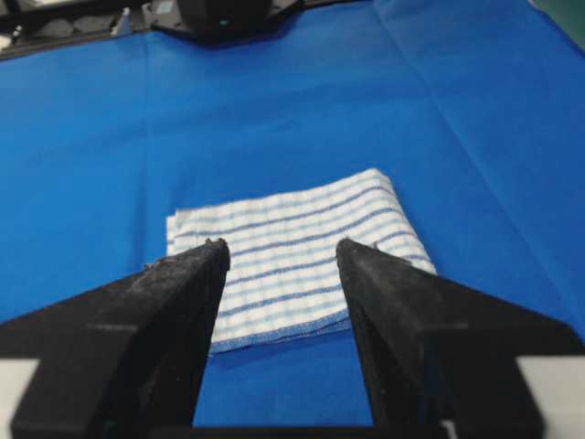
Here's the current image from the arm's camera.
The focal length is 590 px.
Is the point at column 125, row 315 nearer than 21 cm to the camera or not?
Yes
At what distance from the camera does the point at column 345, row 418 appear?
Around 33.6 cm.
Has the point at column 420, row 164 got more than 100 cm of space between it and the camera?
No
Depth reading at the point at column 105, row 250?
The point at column 105, row 250 sits about 46.4 cm away.
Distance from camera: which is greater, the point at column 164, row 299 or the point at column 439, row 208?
Probably the point at column 439, row 208.
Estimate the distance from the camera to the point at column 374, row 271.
11.9 cm, roughly.
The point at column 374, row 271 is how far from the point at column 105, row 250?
Around 38.0 cm, point to point.
